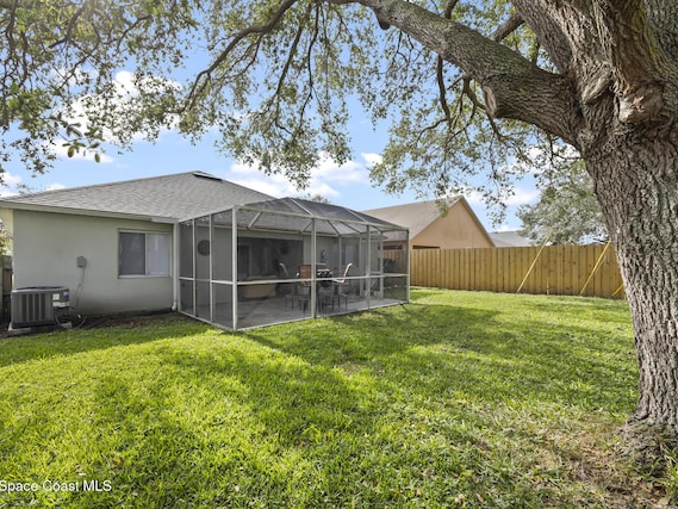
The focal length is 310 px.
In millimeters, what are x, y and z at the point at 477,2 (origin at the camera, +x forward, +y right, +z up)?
(6648, 2956, 5398)

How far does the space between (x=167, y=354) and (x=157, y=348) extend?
402 millimetres

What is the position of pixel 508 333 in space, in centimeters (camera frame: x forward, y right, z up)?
(568, 309, -144)

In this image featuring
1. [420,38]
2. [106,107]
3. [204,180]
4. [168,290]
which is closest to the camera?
[420,38]

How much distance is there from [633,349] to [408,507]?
4912 millimetres

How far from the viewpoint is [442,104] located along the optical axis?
288 inches

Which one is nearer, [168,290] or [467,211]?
[168,290]

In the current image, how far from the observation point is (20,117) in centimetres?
283

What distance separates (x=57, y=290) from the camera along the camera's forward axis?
5775mm

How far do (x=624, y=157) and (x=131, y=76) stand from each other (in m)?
8.14

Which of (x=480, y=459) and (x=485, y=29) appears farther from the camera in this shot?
(x=485, y=29)

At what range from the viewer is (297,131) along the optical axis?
8161 millimetres

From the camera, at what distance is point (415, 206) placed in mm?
21229

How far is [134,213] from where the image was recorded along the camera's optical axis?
23.5 feet

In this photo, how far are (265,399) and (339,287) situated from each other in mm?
5931

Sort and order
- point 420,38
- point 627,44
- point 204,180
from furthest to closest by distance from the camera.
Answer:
point 204,180 > point 420,38 > point 627,44

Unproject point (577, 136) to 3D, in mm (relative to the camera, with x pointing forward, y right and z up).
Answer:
(2259, 1720, 853)

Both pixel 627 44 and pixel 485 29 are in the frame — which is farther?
pixel 485 29

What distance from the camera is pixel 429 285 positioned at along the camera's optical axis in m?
14.4

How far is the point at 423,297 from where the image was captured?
1086 cm

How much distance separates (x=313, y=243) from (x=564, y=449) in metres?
5.28

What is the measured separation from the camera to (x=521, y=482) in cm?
195

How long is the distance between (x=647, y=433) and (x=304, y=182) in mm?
8267
